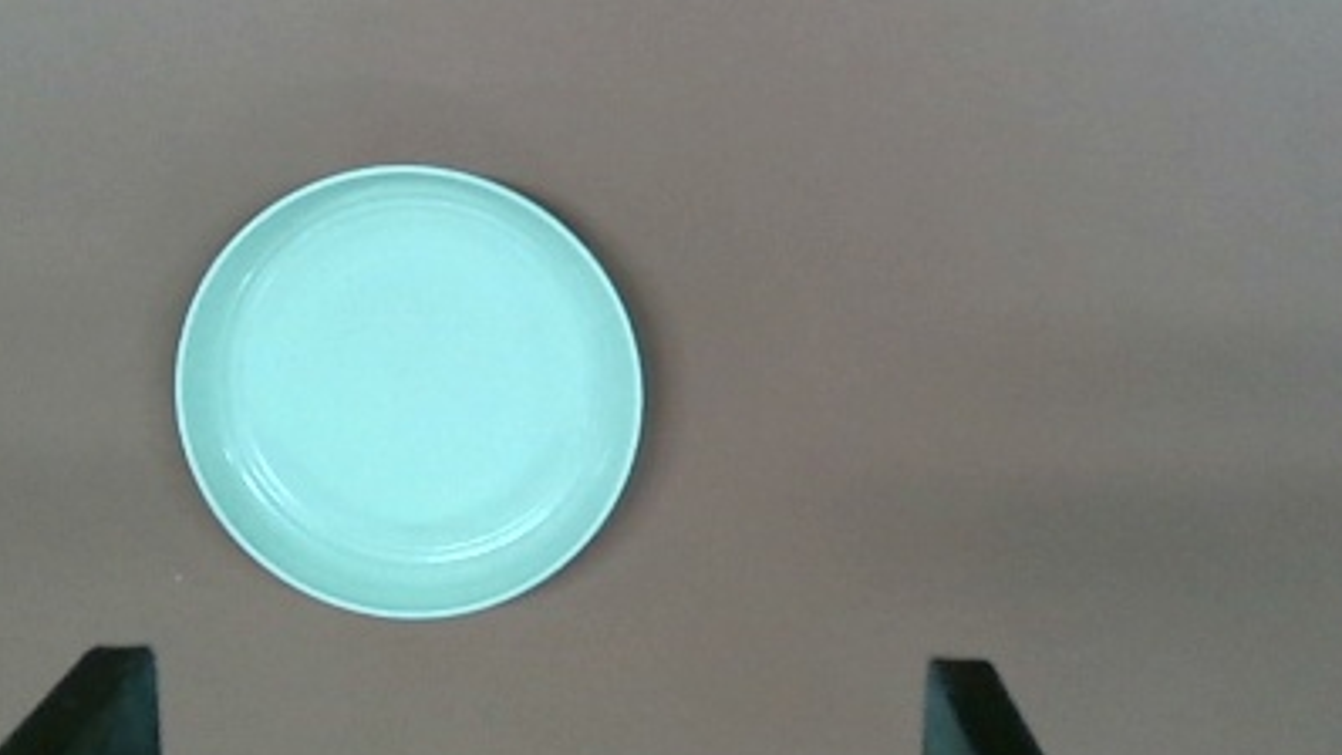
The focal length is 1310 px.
Judging by the image, how wide do you think the round pale green plate is?
Answer:
20 cm
Could you estimate how far the round pale green plate is from the camera?
Answer:
57 cm
